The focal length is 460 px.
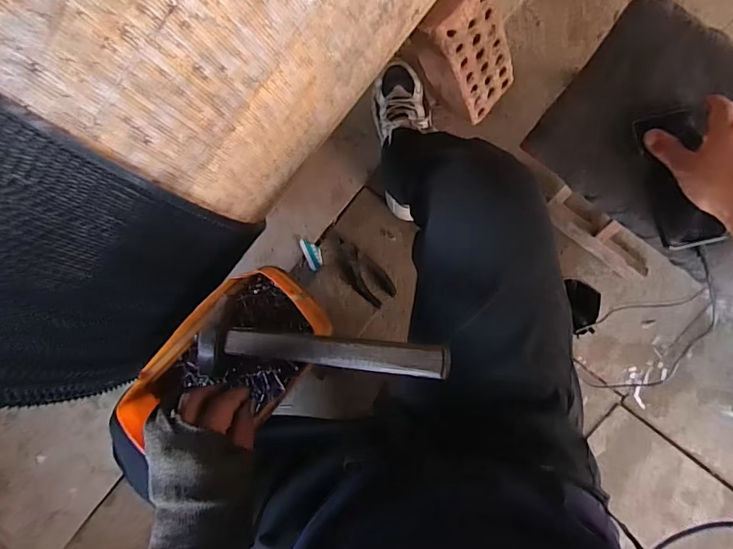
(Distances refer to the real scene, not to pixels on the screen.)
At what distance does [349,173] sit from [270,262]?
0.231 meters

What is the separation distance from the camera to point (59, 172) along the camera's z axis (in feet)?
1.011

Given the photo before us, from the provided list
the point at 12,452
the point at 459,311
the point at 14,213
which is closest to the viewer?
the point at 14,213

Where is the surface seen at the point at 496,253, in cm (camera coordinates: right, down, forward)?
(11.2, -1.8, 39.7)

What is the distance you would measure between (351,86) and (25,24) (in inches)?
11.29

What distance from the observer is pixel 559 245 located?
2.673ft

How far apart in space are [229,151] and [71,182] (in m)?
0.122

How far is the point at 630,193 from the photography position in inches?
21.83

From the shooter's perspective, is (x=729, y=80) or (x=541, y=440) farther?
(x=729, y=80)

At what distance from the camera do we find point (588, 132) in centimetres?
55.4

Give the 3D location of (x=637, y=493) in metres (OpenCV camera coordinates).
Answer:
(0.471, 0.381, 0.798)

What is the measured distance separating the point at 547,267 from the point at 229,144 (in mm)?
295

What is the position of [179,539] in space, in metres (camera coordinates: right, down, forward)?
(-0.145, 0.205, 0.352)

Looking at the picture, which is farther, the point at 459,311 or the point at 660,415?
the point at 660,415

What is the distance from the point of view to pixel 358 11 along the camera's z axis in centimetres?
39.8

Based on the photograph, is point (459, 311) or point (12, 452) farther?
point (12, 452)

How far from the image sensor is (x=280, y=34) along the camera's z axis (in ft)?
1.162

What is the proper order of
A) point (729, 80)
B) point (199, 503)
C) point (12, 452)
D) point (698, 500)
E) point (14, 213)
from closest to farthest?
point (14, 213) → point (199, 503) → point (729, 80) → point (698, 500) → point (12, 452)

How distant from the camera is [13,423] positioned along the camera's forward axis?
0.965m

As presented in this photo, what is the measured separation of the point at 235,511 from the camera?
0.384 meters

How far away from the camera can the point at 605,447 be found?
80.6cm

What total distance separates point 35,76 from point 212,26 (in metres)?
0.115

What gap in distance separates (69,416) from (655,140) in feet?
3.657
